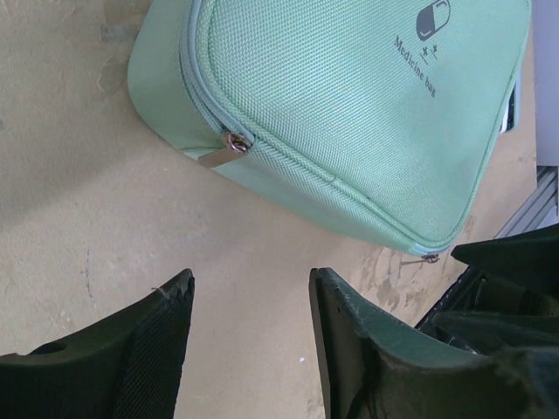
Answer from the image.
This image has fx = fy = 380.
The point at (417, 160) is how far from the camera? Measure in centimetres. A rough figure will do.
24
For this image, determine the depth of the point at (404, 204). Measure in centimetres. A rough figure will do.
24
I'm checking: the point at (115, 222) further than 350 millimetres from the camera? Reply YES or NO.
NO
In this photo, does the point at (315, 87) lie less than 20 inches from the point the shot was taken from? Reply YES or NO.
YES
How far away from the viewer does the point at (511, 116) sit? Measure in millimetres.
464
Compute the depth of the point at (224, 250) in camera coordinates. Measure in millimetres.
274
